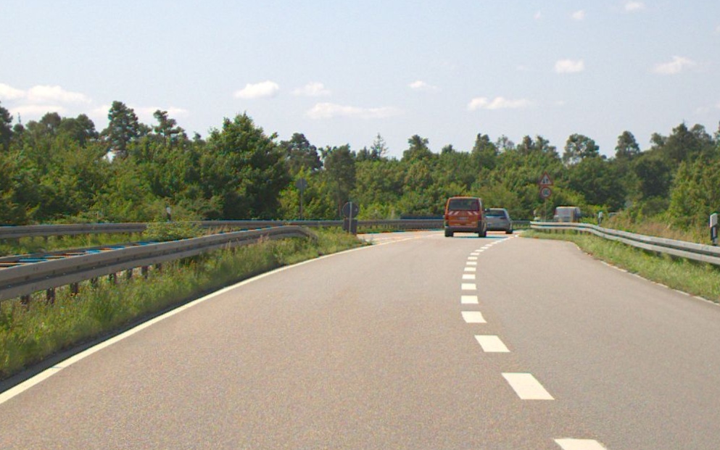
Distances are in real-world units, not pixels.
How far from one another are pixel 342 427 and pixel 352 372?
532 centimetres

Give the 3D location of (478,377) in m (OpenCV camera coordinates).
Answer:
(1.03, 1.31, 21.44)

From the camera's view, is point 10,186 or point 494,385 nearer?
point 494,385

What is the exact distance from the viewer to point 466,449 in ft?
49.9

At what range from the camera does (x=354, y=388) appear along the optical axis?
20.0m

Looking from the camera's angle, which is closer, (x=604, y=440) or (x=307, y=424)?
(x=604, y=440)

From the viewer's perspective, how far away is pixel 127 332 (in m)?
27.7

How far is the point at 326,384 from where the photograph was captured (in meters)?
20.5

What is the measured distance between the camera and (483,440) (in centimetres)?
1584

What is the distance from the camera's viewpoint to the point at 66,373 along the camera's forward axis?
21237 mm

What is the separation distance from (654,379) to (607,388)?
3.75 feet

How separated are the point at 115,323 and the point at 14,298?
493 centimetres

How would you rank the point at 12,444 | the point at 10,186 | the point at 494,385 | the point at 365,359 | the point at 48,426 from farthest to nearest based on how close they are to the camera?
the point at 10,186, the point at 365,359, the point at 494,385, the point at 48,426, the point at 12,444

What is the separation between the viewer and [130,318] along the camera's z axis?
2869cm

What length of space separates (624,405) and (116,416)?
12.9 feet

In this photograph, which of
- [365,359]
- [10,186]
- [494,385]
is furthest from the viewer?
[10,186]

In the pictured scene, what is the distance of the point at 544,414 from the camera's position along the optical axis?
17776 mm

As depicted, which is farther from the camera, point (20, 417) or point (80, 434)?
point (20, 417)

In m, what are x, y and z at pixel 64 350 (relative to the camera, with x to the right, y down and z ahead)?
(-2.71, 1.14, 22.71)

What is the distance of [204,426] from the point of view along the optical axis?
16.7 metres

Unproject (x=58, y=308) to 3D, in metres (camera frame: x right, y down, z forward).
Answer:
(-3.19, 0.88, 26.26)

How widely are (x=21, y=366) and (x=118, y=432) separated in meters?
4.97

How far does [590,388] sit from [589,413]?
219 centimetres
